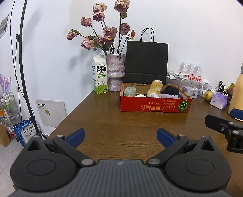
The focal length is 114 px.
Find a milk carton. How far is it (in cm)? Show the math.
Position in the image: (99, 74)
Edge pixels: (98, 55), (100, 93)
Size in pixels = √((100 − 98)² + (93 − 55)²) = 38 px
Real size ≈ 23.7 cm
Depth = focal length × real size / size in pixels = 114 × 23.7 / 38 = 71.1 cm
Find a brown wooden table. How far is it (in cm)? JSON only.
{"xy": [121, 130], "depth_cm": 37.3}
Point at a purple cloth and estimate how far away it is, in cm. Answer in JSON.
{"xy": [168, 95], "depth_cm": 49.5}
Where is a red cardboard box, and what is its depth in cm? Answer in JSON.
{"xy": [154, 106], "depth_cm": 46.6}
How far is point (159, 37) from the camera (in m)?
0.657
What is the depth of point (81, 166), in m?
0.055
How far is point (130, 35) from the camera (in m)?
0.496
